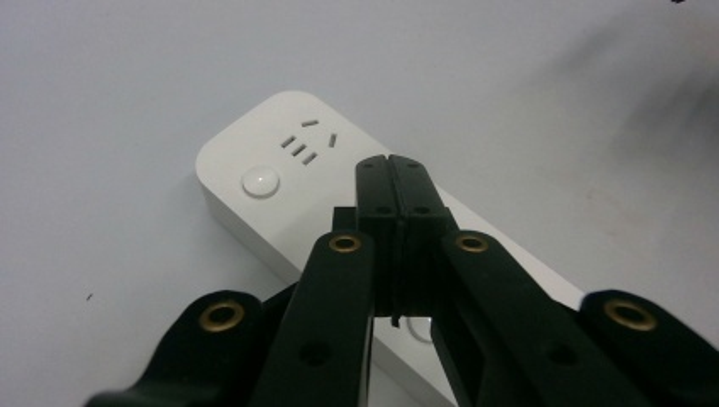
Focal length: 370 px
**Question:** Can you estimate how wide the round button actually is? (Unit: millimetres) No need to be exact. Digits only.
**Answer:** 15

